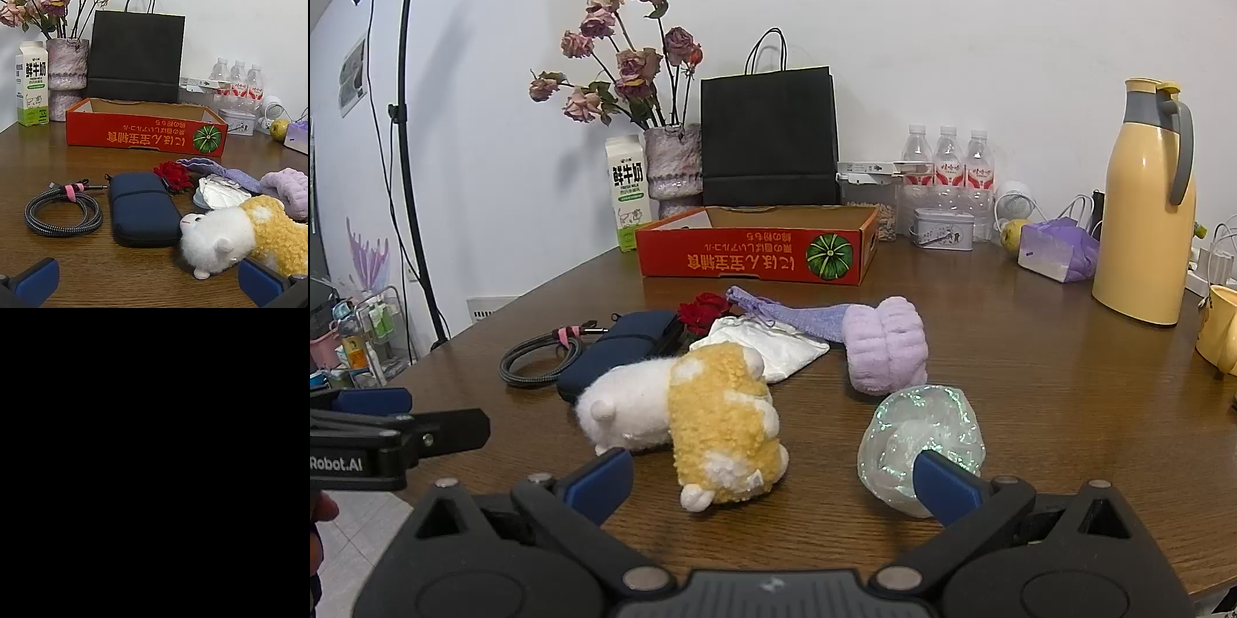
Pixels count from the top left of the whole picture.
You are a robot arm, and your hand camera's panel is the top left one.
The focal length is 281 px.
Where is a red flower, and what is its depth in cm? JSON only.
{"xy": [173, 173], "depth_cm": 38.8}
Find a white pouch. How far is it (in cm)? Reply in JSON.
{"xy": [220, 192], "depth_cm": 35.0}
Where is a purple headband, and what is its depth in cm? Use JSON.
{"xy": [296, 192], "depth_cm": 32.6}
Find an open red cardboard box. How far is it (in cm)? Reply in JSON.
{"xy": [143, 136], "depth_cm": 54.8}
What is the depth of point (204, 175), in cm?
41.8
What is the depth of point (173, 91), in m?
0.75
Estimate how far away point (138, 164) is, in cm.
49.2
